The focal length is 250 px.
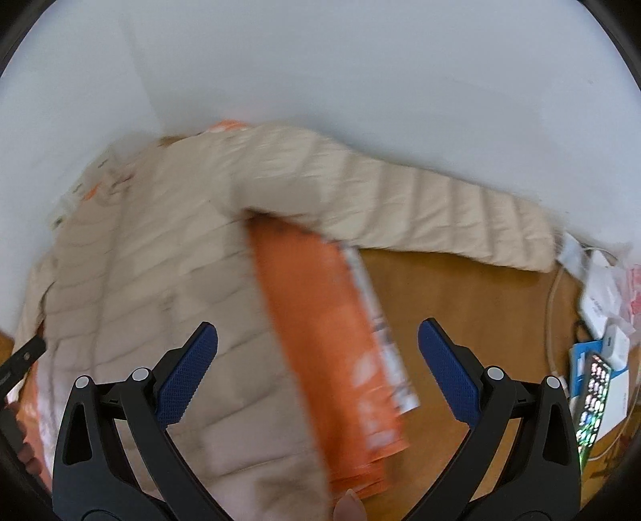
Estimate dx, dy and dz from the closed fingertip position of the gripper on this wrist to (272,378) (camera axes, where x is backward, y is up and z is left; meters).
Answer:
(-0.022, -0.043, 0.031)

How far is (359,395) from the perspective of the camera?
0.15 m

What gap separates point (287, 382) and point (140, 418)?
4.60 inches

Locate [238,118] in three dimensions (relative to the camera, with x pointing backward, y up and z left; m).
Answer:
(-0.362, 0.247, 0.135)

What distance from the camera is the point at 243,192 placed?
234mm

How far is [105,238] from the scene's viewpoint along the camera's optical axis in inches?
11.23

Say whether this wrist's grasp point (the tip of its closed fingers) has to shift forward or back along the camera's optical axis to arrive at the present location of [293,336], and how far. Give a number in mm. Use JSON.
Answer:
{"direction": "forward", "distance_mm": 58}

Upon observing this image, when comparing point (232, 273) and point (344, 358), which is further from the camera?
point (232, 273)

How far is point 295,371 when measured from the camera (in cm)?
17.0

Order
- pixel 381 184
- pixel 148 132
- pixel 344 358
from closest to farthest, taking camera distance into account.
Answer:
pixel 344 358
pixel 381 184
pixel 148 132

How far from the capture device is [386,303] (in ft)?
0.70

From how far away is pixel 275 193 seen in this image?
22.7 cm

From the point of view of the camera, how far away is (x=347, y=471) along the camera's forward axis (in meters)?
0.12

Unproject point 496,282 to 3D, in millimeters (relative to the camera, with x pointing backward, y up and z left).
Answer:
(-218, -24, -199)

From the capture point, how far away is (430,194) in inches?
10.39

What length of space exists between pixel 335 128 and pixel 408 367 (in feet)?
1.01

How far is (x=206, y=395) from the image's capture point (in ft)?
0.49

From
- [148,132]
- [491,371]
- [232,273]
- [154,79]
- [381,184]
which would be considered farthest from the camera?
[148,132]

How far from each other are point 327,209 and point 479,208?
0.19 m

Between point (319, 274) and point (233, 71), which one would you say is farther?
point (233, 71)

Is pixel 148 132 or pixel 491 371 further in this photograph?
pixel 148 132

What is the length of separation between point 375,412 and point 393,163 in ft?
0.99

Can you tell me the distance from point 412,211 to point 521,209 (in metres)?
0.17

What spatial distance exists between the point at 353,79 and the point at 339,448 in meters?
0.36

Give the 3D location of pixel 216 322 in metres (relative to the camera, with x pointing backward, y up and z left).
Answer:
(-0.184, -0.049, 0.081)

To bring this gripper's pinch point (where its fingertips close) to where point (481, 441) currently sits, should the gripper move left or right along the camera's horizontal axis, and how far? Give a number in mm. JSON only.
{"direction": "right", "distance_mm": 40}

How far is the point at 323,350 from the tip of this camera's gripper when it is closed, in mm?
56
